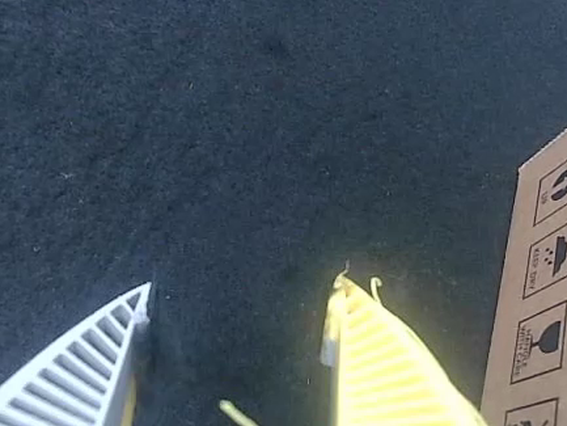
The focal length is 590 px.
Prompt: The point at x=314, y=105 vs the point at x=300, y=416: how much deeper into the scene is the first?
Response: 5.6cm

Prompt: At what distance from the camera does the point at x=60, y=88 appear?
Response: 20.8cm

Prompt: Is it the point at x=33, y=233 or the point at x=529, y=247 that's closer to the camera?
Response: the point at x=33, y=233

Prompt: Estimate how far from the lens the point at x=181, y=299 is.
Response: 18.7cm

